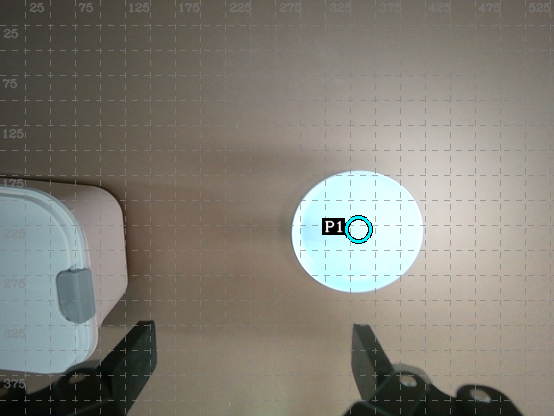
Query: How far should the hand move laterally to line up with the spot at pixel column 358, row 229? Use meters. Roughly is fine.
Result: right by 0.13 metres
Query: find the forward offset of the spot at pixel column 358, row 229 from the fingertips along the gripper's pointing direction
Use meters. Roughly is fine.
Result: ~0.33 metres
